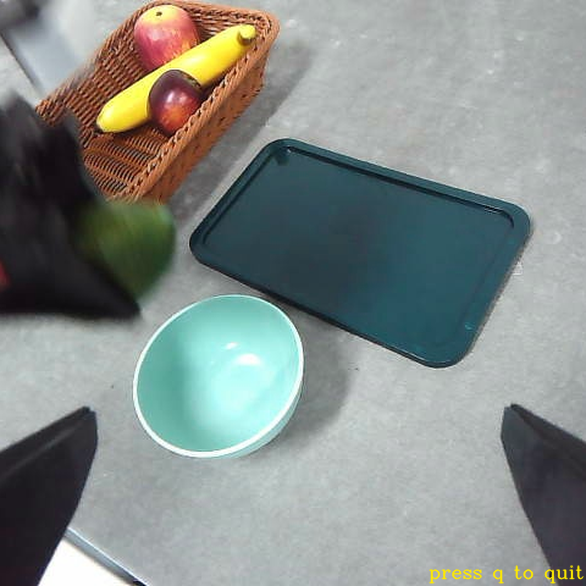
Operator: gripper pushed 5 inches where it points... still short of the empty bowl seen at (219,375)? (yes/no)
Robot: yes
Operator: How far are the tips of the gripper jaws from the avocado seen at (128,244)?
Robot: 8.0 inches
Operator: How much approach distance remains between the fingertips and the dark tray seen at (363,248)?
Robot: 13.7 inches
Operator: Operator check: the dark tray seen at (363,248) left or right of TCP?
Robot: right
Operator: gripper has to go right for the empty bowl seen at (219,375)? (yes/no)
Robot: no
